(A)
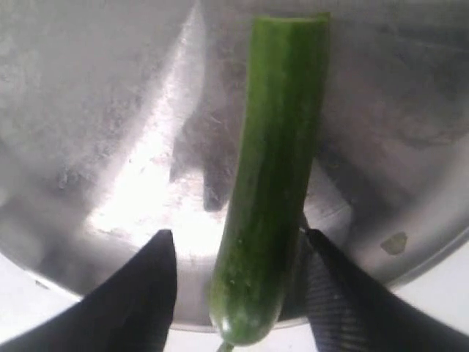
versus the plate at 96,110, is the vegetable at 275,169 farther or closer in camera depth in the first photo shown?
closer
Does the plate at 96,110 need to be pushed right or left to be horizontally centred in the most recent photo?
right
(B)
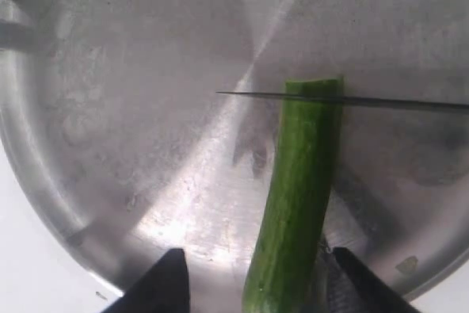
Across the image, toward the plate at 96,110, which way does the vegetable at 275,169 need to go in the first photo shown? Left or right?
left
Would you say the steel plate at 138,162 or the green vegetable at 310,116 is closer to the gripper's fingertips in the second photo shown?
the green vegetable
